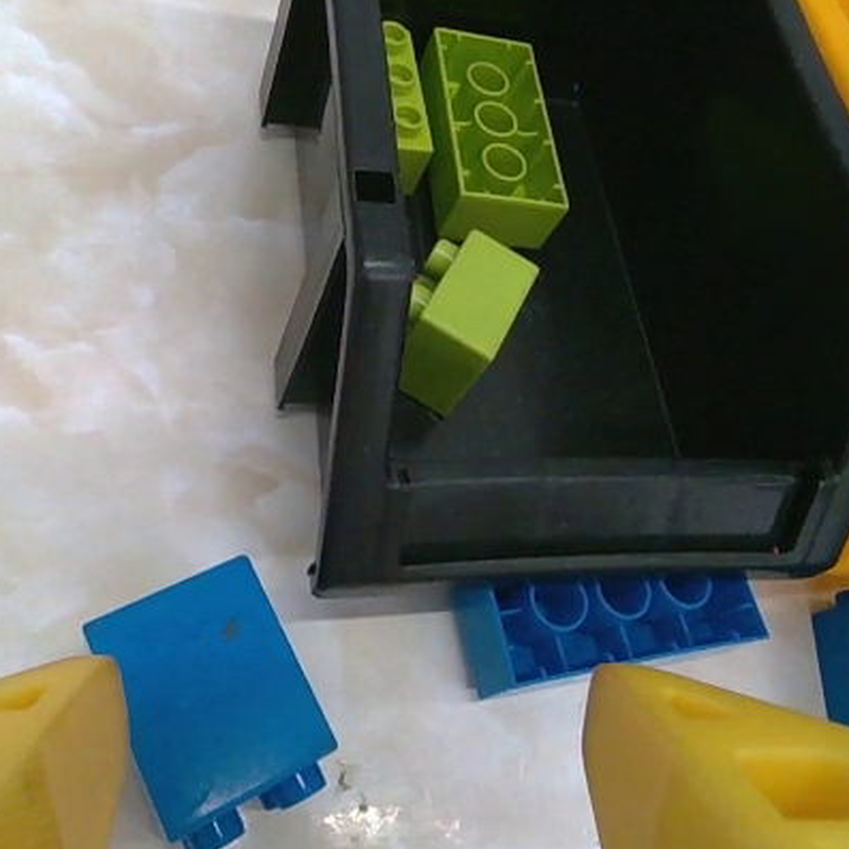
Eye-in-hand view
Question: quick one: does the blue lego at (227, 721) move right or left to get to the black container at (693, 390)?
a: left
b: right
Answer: b: right

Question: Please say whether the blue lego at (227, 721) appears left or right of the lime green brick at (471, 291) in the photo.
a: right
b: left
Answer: b: left

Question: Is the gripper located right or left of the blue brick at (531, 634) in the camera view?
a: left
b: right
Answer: a: left

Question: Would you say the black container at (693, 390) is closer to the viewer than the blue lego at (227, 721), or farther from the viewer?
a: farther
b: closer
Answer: a: farther

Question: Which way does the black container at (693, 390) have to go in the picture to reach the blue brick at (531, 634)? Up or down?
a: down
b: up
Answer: a: down

